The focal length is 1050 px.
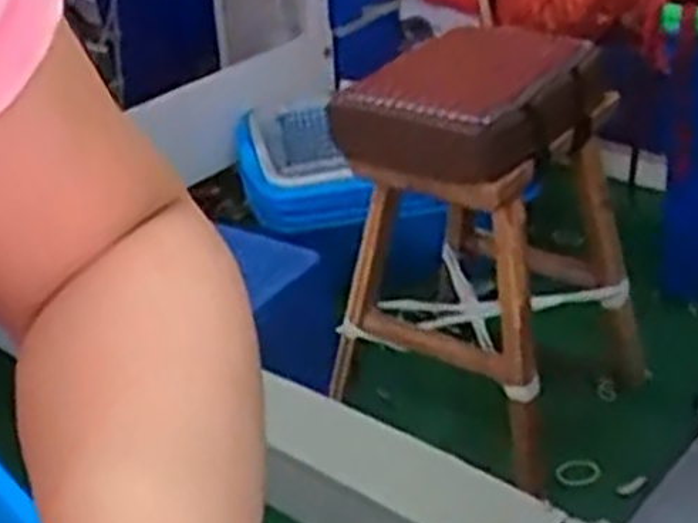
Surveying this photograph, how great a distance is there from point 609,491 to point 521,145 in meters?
0.501

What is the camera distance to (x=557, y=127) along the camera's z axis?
4.694 ft

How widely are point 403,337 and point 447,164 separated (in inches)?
12.64

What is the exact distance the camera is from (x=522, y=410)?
141.4 centimetres

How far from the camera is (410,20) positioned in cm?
230.6

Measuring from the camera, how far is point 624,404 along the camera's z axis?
1615mm

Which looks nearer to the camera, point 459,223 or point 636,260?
point 459,223

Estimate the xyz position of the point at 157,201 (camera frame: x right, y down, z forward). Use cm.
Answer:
(-6.1, -1.9, 33.5)

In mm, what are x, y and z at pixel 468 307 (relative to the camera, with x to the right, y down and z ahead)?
(178, 69, 1561)

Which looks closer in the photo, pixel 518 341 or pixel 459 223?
pixel 518 341

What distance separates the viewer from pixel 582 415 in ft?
5.565

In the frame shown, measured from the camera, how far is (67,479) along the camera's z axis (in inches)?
8.17

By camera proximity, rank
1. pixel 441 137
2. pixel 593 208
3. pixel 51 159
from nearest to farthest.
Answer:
pixel 51 159 < pixel 441 137 < pixel 593 208

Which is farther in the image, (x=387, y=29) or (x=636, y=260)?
(x=387, y=29)

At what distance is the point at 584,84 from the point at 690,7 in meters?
0.350

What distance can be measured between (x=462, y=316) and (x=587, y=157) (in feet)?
0.976

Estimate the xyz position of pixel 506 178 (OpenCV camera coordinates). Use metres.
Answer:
(0.185, -0.098, 1.233)

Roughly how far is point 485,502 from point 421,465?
87 millimetres

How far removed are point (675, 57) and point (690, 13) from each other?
0.094 m

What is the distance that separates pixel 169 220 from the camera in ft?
1.096

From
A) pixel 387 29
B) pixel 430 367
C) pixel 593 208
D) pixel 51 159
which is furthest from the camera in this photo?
pixel 387 29

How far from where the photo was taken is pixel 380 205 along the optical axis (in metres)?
1.407

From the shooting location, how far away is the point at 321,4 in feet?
7.105
